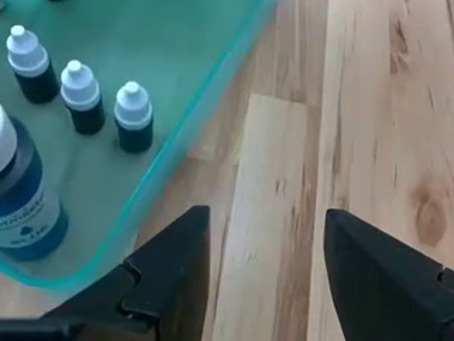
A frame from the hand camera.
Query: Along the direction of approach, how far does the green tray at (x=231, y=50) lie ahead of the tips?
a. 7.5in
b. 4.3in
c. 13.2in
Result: a. 7.5in
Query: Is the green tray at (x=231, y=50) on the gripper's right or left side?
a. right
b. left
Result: b. left
